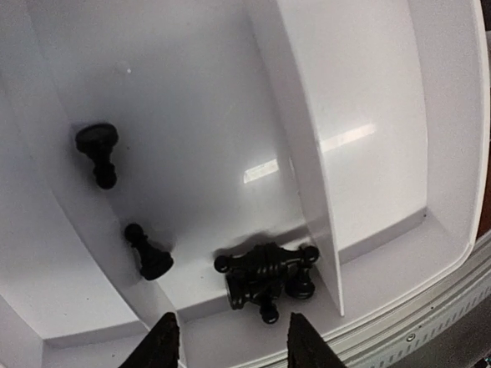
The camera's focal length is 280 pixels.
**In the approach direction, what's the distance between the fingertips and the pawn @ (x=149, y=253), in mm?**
~28 millimetres

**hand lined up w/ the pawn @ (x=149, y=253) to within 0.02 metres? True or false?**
false

